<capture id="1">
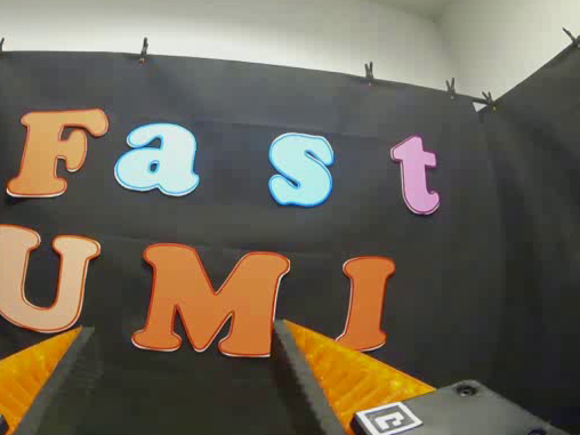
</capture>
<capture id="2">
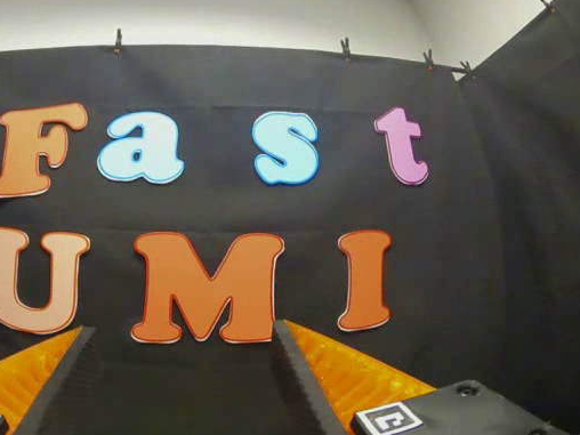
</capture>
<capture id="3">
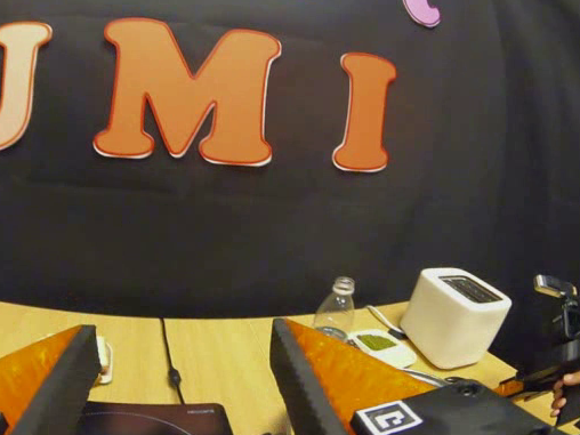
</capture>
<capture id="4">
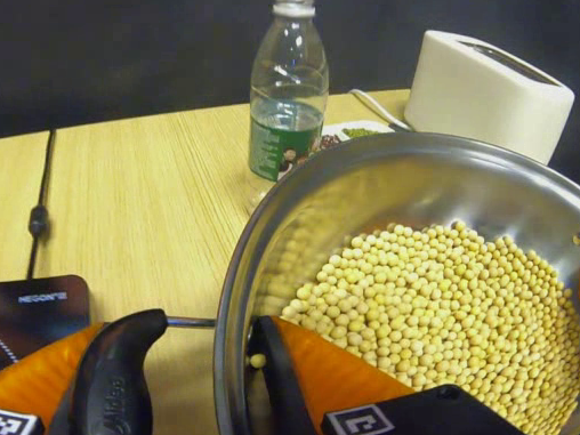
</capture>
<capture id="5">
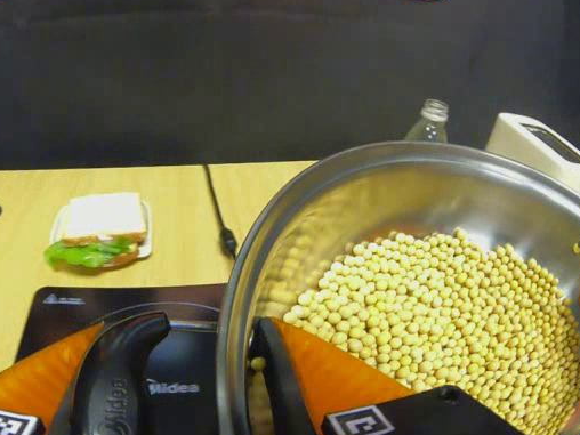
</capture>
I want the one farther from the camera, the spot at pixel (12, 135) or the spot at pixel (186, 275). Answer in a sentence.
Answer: Seen from the camera, of the spot at pixel (12, 135) and the spot at pixel (186, 275) the further one is the spot at pixel (12, 135).
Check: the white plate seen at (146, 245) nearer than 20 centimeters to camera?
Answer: nope
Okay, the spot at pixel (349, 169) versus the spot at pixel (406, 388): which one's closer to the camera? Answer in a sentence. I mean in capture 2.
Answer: Looking at the spot at pixel (349, 169) and the spot at pixel (406, 388), the camera sits closer to the spot at pixel (406, 388).
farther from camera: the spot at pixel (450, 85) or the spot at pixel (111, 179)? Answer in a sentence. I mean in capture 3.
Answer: Checking the spot at pixel (450, 85) against the spot at pixel (111, 179), the farther from the camera turns out to be the spot at pixel (450, 85).
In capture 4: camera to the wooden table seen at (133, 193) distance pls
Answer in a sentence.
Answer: The camera is separated from the wooden table seen at (133, 193) by 35.7 centimeters.
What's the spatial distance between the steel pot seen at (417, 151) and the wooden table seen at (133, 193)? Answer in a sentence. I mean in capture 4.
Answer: The estimated distance from the wooden table seen at (133, 193) to the steel pot seen at (417, 151) is 28.3 centimeters.
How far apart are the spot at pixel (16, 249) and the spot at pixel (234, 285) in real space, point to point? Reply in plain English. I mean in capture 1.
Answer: Straight-line distance, the spot at pixel (16, 249) to the spot at pixel (234, 285): 57.4 centimeters.
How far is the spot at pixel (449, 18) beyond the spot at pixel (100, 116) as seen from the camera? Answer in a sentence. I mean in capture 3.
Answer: Taking the spot at pixel (100, 116) as the reference, the spot at pixel (449, 18) is farther away by 22.3 centimeters.
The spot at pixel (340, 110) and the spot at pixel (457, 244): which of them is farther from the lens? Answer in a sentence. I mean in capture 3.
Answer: Of the spot at pixel (340, 110) and the spot at pixel (457, 244), the one sitting further away is the spot at pixel (457, 244).
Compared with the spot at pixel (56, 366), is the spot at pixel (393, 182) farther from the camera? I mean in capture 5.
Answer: yep
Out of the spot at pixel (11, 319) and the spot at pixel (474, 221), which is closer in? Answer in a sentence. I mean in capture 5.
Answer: In the comparison between the spot at pixel (11, 319) and the spot at pixel (474, 221), the closer to the camera is the spot at pixel (474, 221).
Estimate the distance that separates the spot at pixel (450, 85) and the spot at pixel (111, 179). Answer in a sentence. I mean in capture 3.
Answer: Measured point to point, the spot at pixel (450, 85) and the spot at pixel (111, 179) are 88.5 centimeters apart.
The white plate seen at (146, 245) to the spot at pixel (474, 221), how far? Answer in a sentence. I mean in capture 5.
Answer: The Euclidean distance from the white plate seen at (146, 245) to the spot at pixel (474, 221) measures 38.4 centimeters.
